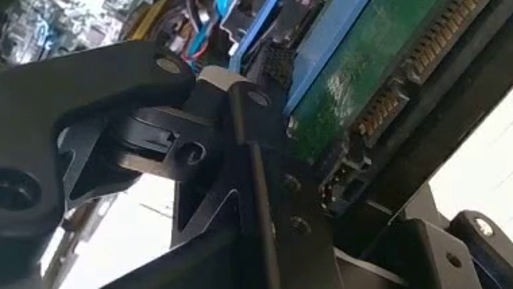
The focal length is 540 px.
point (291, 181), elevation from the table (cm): 28.6
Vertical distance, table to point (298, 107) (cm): 24.8
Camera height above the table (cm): 35.6
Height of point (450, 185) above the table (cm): 0.0
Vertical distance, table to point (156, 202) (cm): 14.7
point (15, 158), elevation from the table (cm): 29.9
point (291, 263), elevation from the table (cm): 30.6
